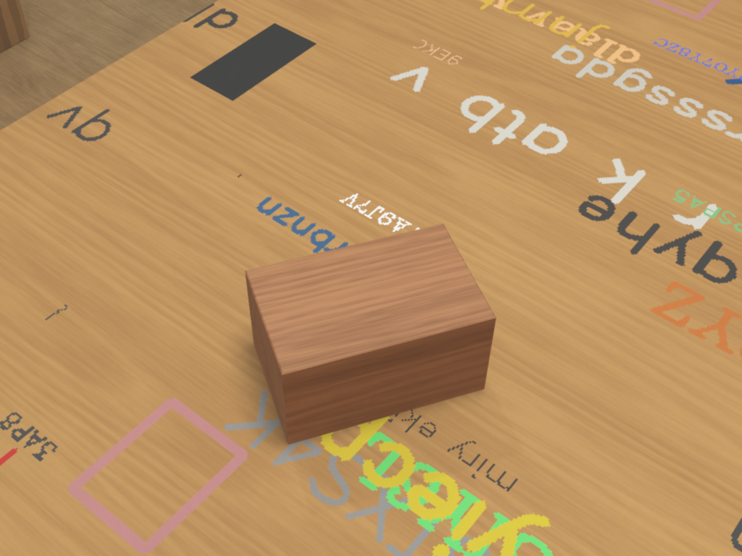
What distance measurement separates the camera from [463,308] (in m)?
0.225

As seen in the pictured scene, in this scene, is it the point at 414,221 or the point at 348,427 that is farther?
the point at 414,221

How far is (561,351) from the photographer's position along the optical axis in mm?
253

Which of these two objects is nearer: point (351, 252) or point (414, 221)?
point (351, 252)

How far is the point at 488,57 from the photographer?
33.9cm

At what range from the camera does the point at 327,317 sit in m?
0.223

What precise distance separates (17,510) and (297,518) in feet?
0.207

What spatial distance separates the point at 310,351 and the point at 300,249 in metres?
0.065

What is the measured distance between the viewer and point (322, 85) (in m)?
0.328

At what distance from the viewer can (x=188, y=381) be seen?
24.5 cm

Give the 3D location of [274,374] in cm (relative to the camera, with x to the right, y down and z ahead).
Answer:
(-2.2, 2.2, 22.6)

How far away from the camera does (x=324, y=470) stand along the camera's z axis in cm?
22.9

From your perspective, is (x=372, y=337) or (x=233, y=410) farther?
(x=233, y=410)

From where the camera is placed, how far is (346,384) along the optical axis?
22.3 cm

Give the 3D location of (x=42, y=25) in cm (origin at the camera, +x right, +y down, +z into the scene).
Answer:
(-59.0, -45.3, 176.9)

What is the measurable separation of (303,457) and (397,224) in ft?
0.267

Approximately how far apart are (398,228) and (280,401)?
0.075 metres

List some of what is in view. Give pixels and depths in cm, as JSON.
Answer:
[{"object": "block", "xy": [369, 331], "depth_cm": 22.1}]
